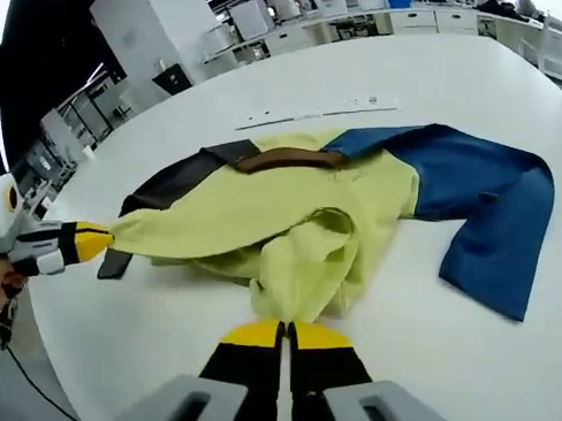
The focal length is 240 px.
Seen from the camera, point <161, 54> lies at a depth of 211.3 centimetres.
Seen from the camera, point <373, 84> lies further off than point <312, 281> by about 24.8 centimetres.
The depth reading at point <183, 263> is 25.9 centimetres.
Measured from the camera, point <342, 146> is 26.6 centimetres away.
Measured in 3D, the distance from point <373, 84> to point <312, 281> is 40.8 centimetres.
